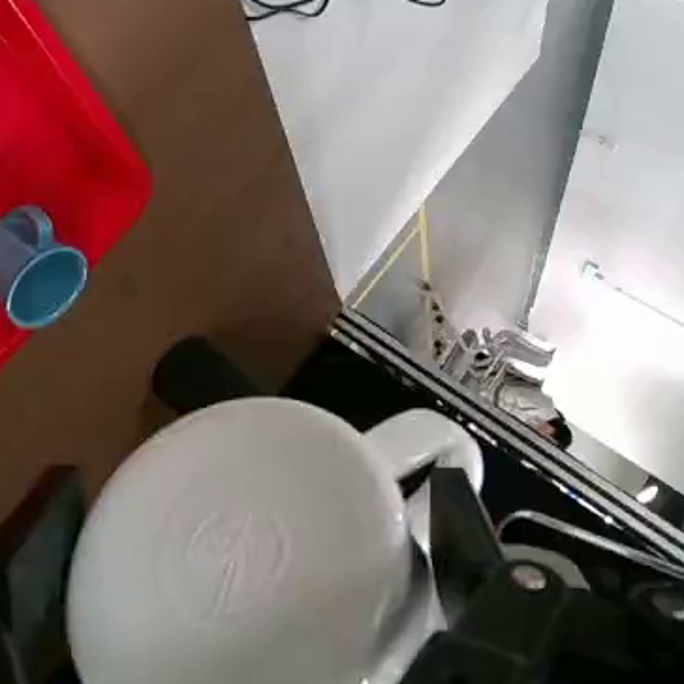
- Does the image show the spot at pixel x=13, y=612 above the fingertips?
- no
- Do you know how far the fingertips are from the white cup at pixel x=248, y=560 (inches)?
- about 1.0 in
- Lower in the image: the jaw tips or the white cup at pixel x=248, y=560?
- the white cup at pixel x=248, y=560
